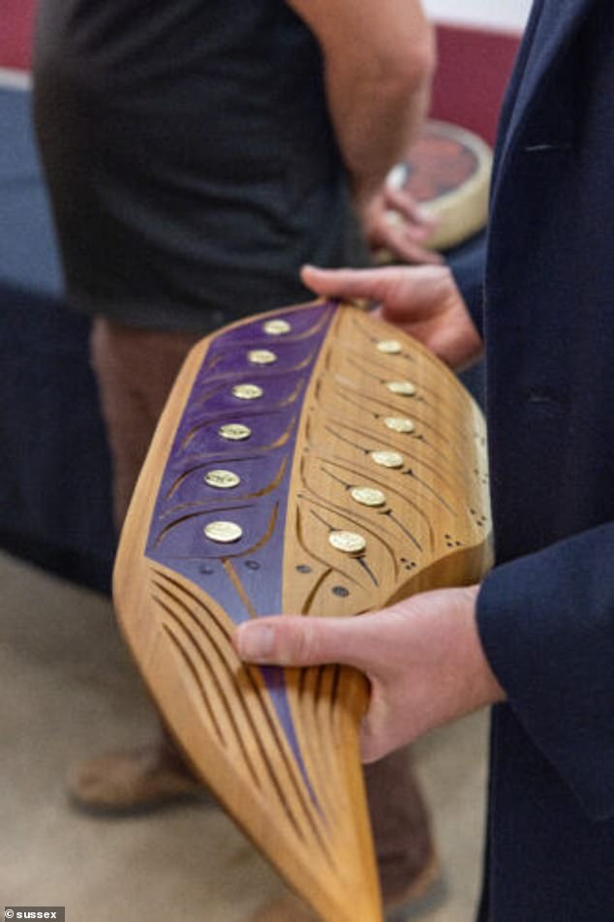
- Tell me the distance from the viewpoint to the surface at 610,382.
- 191.1 centimetres
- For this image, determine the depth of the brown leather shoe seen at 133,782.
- 355.5 centimetres
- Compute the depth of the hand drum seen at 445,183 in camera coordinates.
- 384.1 centimetres
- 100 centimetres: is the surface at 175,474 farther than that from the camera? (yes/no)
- yes
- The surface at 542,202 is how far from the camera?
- 195.0 centimetres
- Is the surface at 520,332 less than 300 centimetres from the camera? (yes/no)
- yes
